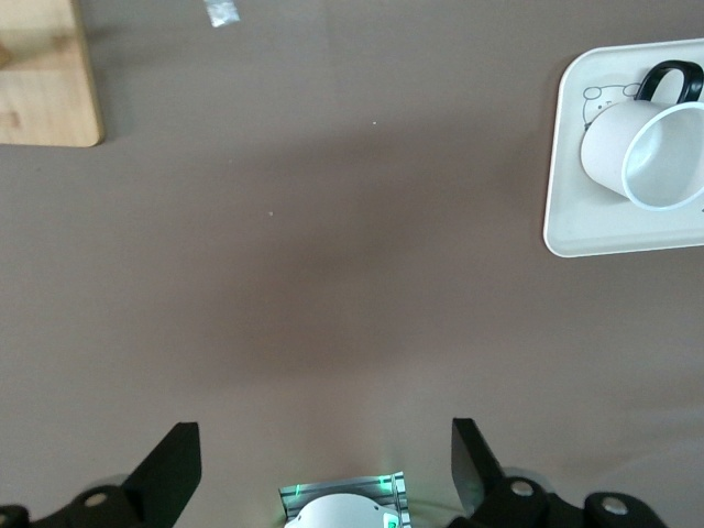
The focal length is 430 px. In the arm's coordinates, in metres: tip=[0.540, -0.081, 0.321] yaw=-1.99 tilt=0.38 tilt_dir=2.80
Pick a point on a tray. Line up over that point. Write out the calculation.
Tray: at (590, 220)
Going straight down, the gripper lands at: (334, 190)
Gap right in the picture ≈ 0.290 m
Gap up in the picture ≈ -0.043 m
Picture right, in the arm's axes = (cos(yaw), sin(yaw)) = (cos(-1.99), sin(-1.99)) = (-0.407, -0.913)
Picture up, in the arm's axes = (-sin(yaw), cos(yaw)) = (0.913, -0.407)
Move = gap right · picture right + gap up · picture up = 0.290 · (-0.407, -0.913) + (-0.043) · (0.913, -0.407) = (-0.157, -0.247) m
Goal = tip + move = (0.540, -0.081) + (-0.157, -0.247) = (0.383, -0.328) m
Distance to move = √((-0.157)² + (-0.247)²) = 0.293 m
Lined up already (within 0.02 m)? 0.293 ≥ 0.02, so no
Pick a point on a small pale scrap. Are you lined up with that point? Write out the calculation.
Small pale scrap: at (221, 17)
Going straight down, the gripper lands at: (334, 190)
Gap right in the picture ≈ -0.096 m
Gap up in the picture ≈ 0.164 m
Picture right, in the arm's axes = (cos(yaw), sin(yaw)) = (cos(-1.99), sin(-1.99)) = (-0.407, -0.913)
Picture up, in the arm's axes = (-sin(yaw), cos(yaw)) = (0.913, -0.407)
Move = gap right · picture right + gap up · picture up = -0.096 · (-0.407, -0.913) + 0.164 · (0.913, -0.407) = (0.189, 0.021) m
Goal = tip + move = (0.540, -0.081) + (0.189, 0.021) = (0.729, -0.060) m
Distance to move = √(0.189² + 0.021²) = 0.190 m
Lined up (within 0.02 m)? 0.190 ≥ 0.02, so no
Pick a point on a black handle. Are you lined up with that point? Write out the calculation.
Black handle: at (688, 90)
Going straight down, the gripper lands at: (334, 190)
Gap right in the picture ≈ 0.310 m
Gap up in the picture ≈ 0.098 m
Picture right, in the arm's axes = (cos(yaw), sin(yaw)) = (cos(-1.99), sin(-1.99)) = (-0.407, -0.913)
Picture up, in the arm's axes = (-sin(yaw), cos(yaw)) = (0.913, -0.407)
Move = gap right · picture right + gap up · picture up = 0.310 · (-0.407, -0.913) + 0.098 · (0.913, -0.407) = (-0.037, -0.323) m
Goal = tip + move = (0.540, -0.081) + (-0.037, -0.323) = (0.503, -0.404) m
Distance to move = √((-0.037)² + (-0.323)²) = 0.325 m
Lined up (within 0.02 m)? 0.325 ≥ 0.02, so no
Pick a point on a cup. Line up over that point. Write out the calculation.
Cup: at (622, 138)
Going straight down, the gripper lands at: (334, 190)
Gap right in the picture ≈ 0.265 m
Gap up in the picture ≈ 0.058 m
Picture right, in the arm's axes = (cos(yaw), sin(yaw)) = (cos(-1.99), sin(-1.99)) = (-0.407, -0.913)
Picture up, in the arm's axes = (-sin(yaw), cos(yaw)) = (0.913, -0.407)
Move = gap right · picture right + gap up · picture up = 0.265 · (-0.407, -0.913) + 0.058 · (0.913, -0.407) = (-0.055, -0.266) m
Goal = tip + move = (0.540, -0.081) + (-0.055, -0.266) = (0.485, -0.347) m
Distance to move = √((-0.055)² + (-0.266)²) = 0.272 m
Lined up already (within 0.02 m)? 0.272 ≥ 0.02, so no
